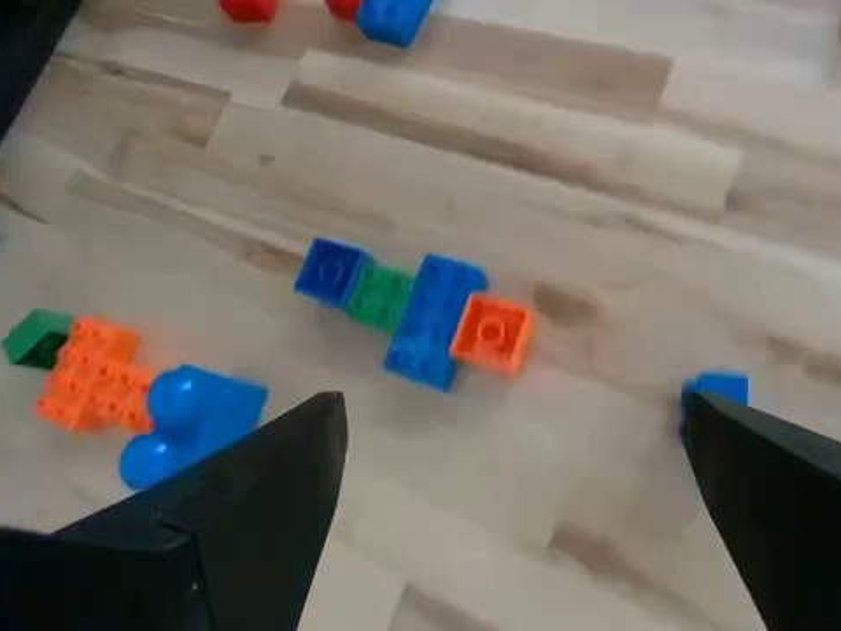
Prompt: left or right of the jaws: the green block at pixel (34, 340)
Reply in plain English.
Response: Left!

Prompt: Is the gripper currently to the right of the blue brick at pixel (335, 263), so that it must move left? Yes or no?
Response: yes

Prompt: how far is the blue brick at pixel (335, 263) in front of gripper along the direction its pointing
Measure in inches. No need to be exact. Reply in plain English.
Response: Something like 8 in.

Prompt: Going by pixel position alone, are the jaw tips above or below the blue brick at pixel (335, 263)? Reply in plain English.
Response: The jaw tips appear below the blue brick at pixel (335, 263) in the image.

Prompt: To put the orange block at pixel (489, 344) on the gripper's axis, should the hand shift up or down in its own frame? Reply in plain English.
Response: It's down in the gripper's frame.

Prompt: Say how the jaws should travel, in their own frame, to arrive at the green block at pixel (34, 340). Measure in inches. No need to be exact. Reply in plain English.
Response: You'd move 11 in left, 3 in down and 8 in forward.

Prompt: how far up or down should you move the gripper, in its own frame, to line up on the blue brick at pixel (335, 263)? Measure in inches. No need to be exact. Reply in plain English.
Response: The up/down move of the end effector in its own frame that lines it up with the blue brick at pixel (335, 263) is 1 in down.

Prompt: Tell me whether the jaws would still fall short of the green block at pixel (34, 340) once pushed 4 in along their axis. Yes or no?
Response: yes

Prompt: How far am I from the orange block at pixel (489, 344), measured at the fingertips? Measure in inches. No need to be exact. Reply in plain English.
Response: My estimate: 7 in.

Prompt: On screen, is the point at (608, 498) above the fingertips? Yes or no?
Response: No.

